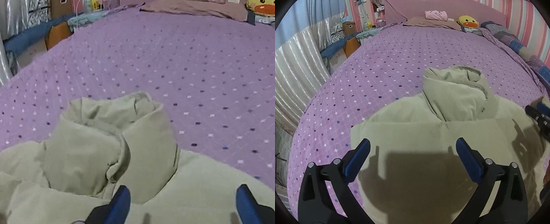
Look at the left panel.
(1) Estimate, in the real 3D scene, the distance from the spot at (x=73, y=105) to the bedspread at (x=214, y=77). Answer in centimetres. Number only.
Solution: 33.7
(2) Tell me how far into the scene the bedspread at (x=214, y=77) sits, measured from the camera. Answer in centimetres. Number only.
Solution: 46.8
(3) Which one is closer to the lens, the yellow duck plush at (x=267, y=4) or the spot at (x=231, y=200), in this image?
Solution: spot at (x=231, y=200)
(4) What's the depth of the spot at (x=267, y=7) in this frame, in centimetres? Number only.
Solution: 102.5
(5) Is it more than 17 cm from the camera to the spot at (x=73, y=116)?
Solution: yes
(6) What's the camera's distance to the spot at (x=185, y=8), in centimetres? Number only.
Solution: 116.0
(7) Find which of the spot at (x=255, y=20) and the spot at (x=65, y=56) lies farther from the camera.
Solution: spot at (x=255, y=20)
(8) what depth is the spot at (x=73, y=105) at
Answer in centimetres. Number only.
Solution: 34.7
